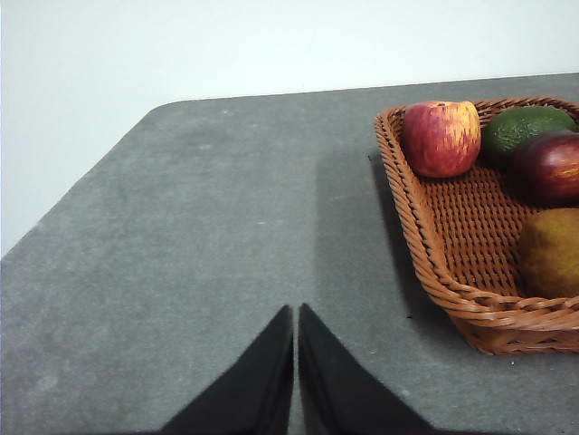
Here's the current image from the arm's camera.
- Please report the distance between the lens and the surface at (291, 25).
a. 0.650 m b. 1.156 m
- a. 0.650 m
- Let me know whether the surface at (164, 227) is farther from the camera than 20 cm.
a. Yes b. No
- a. Yes
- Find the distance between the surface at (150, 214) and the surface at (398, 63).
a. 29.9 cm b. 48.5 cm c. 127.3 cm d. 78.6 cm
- b. 48.5 cm
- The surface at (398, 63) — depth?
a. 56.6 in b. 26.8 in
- b. 26.8 in
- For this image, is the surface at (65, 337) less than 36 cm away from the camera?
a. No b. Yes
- b. Yes
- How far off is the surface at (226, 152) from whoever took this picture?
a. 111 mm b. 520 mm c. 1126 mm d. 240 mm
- b. 520 mm
